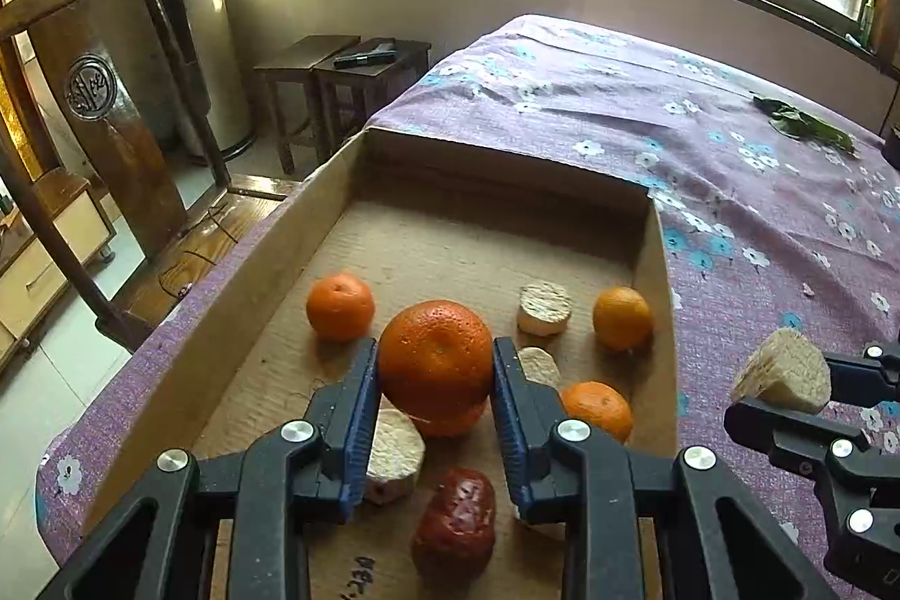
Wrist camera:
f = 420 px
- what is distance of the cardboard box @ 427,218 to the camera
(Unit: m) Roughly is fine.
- The estimated depth of the cardboard box @ 427,218 from the camera is 0.27 meters.
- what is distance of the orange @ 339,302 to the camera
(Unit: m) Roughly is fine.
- The estimated depth of the orange @ 339,302 from the camera is 0.19 meters.
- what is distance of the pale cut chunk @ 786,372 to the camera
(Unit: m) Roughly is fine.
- The estimated depth of the pale cut chunk @ 786,372 from the camera is 0.10 meters.
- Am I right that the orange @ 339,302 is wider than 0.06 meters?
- No
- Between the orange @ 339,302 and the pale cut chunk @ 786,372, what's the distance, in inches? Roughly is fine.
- A straight line from the orange @ 339,302 to the pale cut chunk @ 786,372 would be 7 inches long.
